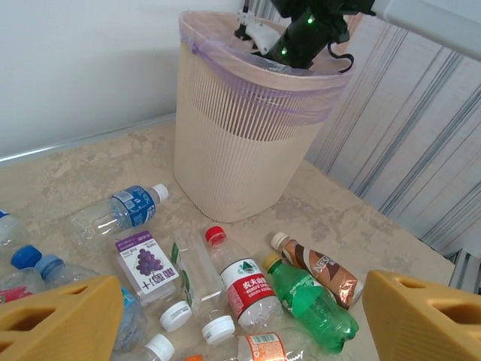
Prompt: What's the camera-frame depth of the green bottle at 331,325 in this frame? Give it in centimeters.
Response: I'd say 40.1 cm.

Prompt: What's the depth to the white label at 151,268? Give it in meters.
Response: Around 0.403 m.

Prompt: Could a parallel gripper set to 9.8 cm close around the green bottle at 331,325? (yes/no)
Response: yes

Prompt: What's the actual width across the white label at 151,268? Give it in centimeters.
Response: Around 5.1 cm, I'd say.

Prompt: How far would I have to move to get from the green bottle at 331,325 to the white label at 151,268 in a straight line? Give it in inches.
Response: Roughly 10.3 in.

